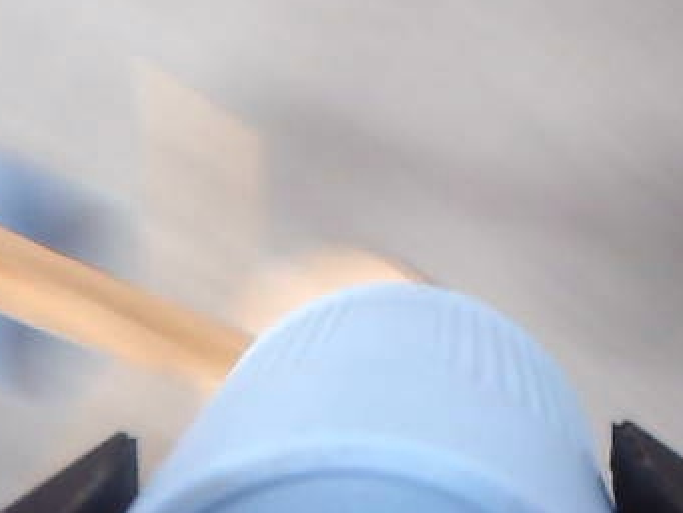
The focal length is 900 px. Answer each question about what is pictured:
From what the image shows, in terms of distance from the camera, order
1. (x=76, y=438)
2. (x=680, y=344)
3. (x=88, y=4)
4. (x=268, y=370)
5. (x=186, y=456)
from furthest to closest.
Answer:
1. (x=88, y=4)
2. (x=76, y=438)
3. (x=680, y=344)
4. (x=268, y=370)
5. (x=186, y=456)

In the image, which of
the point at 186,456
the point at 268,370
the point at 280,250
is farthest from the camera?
the point at 280,250

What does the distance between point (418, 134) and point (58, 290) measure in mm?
234

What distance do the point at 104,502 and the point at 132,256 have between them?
1.512 feet

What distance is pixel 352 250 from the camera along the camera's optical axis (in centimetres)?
46.6

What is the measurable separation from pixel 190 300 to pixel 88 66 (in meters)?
0.208

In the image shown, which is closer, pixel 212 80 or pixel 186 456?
pixel 186 456

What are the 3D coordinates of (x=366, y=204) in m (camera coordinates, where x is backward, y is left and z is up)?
(-0.480, -0.013, 0.028)

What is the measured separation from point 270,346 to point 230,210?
0.401 m

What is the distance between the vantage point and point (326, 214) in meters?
0.492

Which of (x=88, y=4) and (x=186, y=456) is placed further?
(x=88, y=4)

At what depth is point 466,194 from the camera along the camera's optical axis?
1.478 feet

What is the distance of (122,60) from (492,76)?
27.4 centimetres

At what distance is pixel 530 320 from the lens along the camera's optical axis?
16.23 inches

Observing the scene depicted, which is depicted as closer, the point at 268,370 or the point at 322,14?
the point at 268,370

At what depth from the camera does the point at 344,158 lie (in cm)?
49.7

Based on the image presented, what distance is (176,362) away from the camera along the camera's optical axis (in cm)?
34.7

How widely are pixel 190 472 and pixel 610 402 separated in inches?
12.90

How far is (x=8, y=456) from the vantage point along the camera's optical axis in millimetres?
558

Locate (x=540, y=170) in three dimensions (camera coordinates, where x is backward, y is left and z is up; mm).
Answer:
(-433, -96, 42)

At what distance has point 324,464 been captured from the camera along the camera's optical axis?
8.0 cm

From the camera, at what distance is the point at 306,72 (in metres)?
0.528

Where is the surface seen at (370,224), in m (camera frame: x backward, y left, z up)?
(-0.475, -0.015, 0.017)
